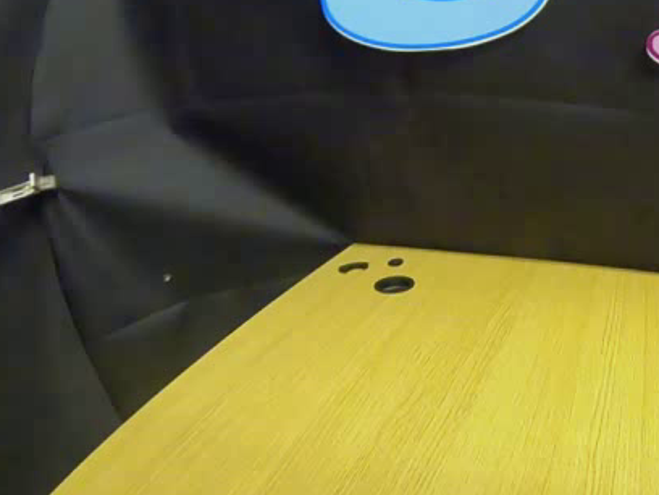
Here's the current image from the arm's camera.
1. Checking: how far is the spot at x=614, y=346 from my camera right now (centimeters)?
Approximately 45.9 cm.
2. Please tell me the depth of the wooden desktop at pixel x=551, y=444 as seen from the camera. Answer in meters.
Its depth is about 0.344 m.
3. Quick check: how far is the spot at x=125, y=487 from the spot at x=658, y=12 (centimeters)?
About 72.5 cm apart.
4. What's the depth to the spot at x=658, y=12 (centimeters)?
It's 43.1 cm away.
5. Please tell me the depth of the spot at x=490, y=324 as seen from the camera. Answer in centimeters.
Around 54.2 cm.
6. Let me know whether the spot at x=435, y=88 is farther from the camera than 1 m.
no
